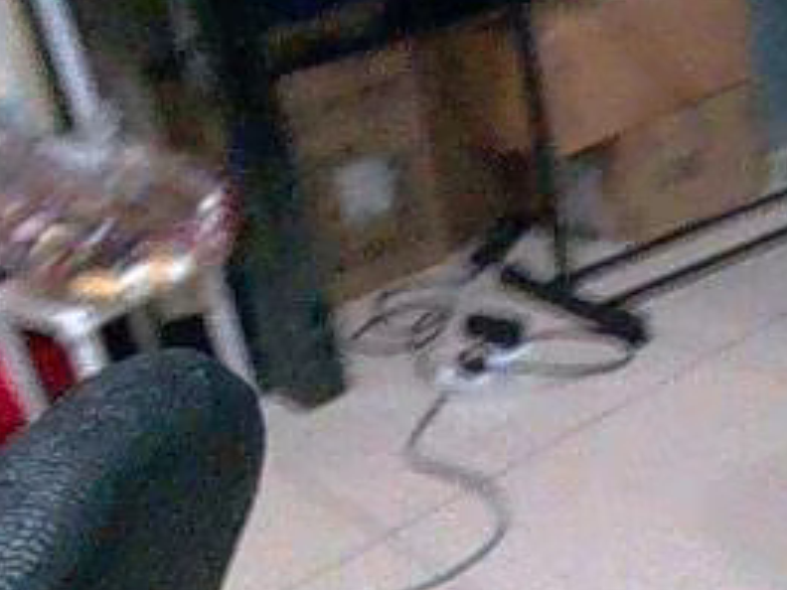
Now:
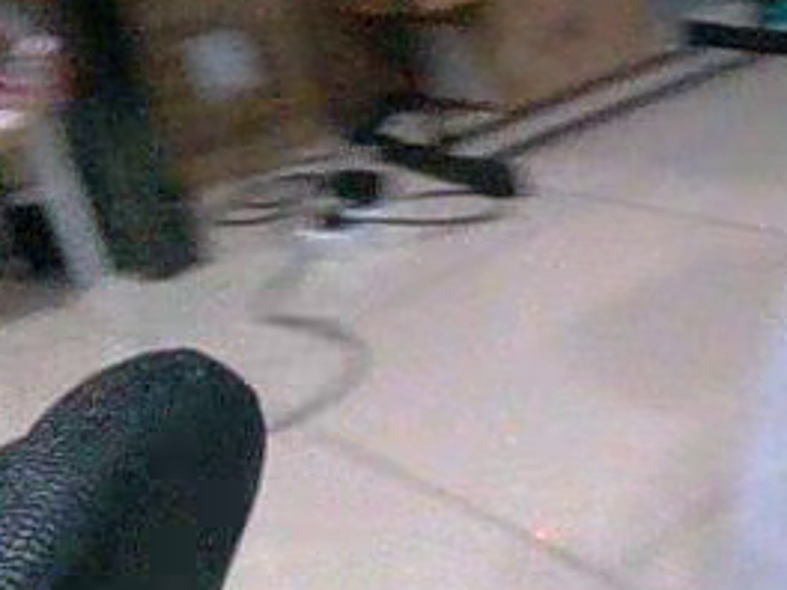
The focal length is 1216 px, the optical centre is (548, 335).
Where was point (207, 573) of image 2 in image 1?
on the gripper
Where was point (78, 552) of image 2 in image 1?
on the gripper
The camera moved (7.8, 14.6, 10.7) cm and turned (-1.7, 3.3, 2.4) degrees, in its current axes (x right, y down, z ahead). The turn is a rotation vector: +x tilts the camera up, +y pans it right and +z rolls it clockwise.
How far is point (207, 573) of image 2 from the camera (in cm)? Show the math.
Same point in image 1: it moves with the camera, so can't triangulate
Depth ≈ 8.7 cm
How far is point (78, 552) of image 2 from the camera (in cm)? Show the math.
Same point in image 1: it moves with the camera, so can't triangulate
Depth ≈ 6.8 cm
